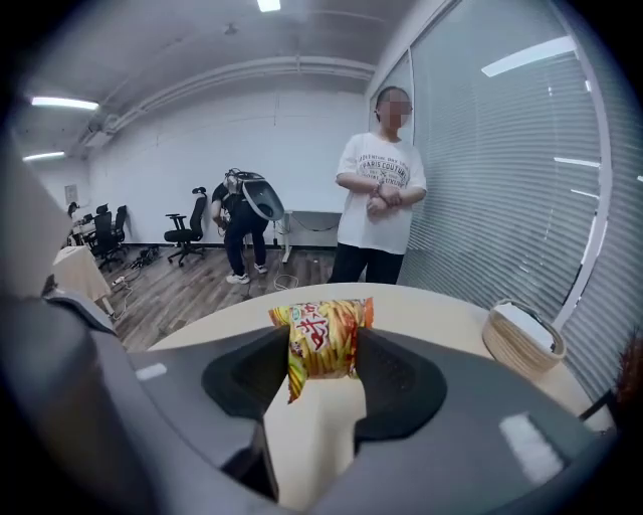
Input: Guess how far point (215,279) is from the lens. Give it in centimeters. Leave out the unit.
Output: 159.1
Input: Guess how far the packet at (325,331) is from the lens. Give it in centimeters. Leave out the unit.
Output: 9.6
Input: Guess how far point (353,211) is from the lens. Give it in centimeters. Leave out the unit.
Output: 76.4
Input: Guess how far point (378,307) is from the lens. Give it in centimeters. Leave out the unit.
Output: 35.4
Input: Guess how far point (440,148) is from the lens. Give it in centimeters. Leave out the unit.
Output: 64.8
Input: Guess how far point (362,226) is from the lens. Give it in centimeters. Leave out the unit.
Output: 75.7
